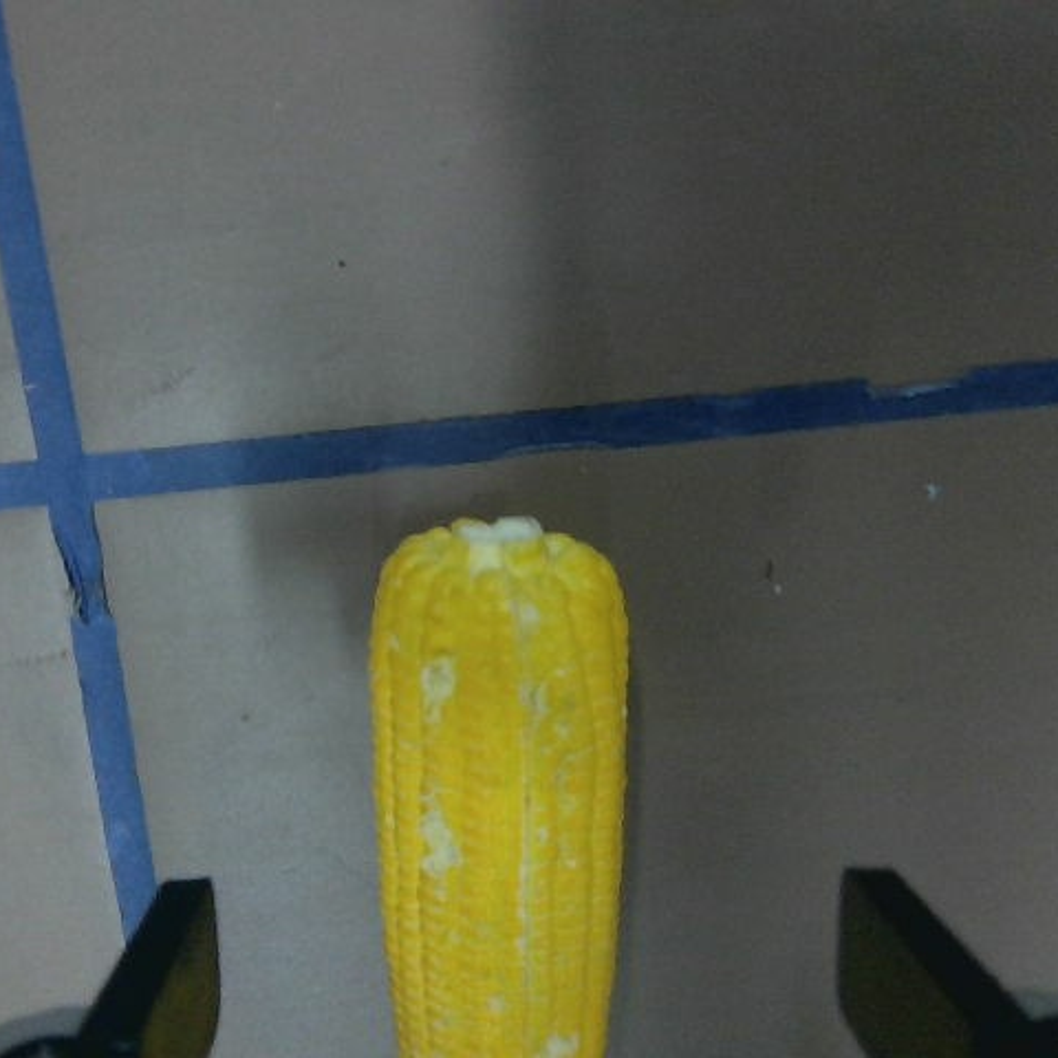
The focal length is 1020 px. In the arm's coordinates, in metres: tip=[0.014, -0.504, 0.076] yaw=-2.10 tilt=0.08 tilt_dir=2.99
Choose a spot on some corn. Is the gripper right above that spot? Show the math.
Corn: pixel (501, 662)
Where the gripper would land: (503, 813)
Error right in the image ≈ 0.000 m
Error up in the image ≈ 0.029 m
Image right, in the arm's axes = (cos(yaw), sin(yaw)) = (cos(-2.10), sin(-2.10)) = (-0.505, -0.863)
Image up, in the arm's axes = (-sin(yaw), cos(yaw)) = (0.863, -0.505)
Move = error right × image right + error up × image up = 0.000 × (-0.505, -0.863) + 0.029 × (0.863, -0.505) = (0.025, -0.015) m
Target = tip + move = (0.014, -0.504) + (0.025, -0.015) = (0.039, -0.519) m
Length of the move = √(0.025² + (-0.015)²) = 0.029 m
Lined up (within 0.02 m)? 0.029 ≥ 0.02, so no
